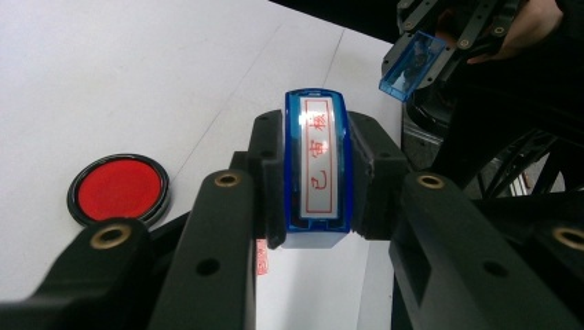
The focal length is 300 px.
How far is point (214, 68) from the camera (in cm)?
35.3
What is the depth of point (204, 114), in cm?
30.5
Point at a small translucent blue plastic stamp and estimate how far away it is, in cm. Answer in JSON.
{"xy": [400, 81], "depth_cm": 20.8}
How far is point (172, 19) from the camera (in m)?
0.392
